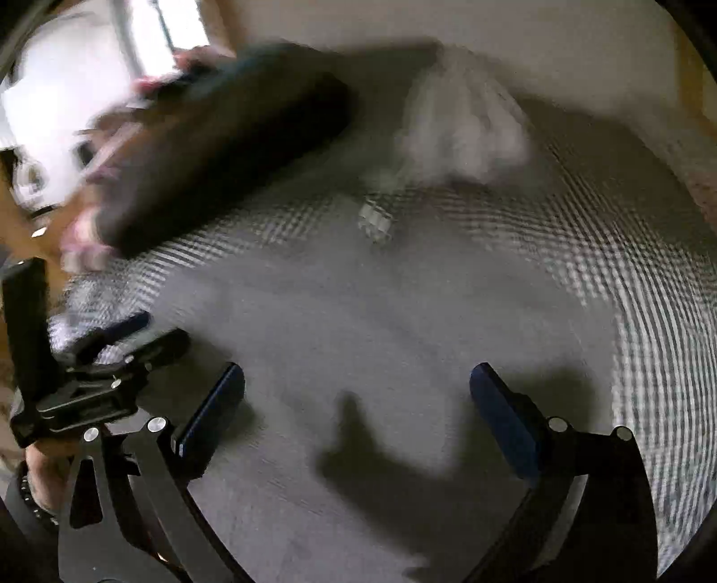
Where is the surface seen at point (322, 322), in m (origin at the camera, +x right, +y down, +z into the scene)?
(-0.026, 0.021, 0.198)

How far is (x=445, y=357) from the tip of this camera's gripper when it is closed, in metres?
0.062

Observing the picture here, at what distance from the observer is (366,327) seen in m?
0.188

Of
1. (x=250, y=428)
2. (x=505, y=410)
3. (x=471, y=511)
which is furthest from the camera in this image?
(x=250, y=428)

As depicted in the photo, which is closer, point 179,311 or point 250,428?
point 250,428

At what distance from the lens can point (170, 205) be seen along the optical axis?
0.352m

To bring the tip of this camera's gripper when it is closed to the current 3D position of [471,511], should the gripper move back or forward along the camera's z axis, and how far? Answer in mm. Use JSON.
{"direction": "back", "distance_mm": 24}

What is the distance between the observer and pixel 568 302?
149 mm

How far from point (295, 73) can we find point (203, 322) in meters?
0.330

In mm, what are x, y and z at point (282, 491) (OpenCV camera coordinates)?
(-47, 121, 132)

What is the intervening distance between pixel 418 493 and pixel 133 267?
487 mm

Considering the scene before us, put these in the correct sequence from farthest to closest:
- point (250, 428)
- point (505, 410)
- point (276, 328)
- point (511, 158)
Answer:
point (511, 158)
point (276, 328)
point (250, 428)
point (505, 410)

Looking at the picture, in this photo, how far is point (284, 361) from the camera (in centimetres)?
18.5

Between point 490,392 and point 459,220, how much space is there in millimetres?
180

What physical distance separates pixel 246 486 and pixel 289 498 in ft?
0.104

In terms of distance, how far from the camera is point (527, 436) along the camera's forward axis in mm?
61

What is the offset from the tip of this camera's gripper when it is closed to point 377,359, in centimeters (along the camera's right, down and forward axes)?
(1.1, 0.6, 4.4)

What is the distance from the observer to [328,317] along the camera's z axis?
19.9cm

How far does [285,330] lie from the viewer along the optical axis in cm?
20.1

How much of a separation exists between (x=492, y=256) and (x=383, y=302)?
0.091 meters

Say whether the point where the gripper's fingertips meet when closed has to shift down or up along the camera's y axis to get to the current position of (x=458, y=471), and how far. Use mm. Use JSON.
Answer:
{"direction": "down", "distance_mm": 61}

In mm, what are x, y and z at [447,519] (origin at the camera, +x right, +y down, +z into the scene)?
(47, 121, 106)

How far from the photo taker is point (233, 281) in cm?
24.8

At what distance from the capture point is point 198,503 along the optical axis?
12.9 cm

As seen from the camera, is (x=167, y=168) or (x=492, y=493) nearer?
(x=492, y=493)

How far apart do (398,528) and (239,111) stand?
45.1 centimetres
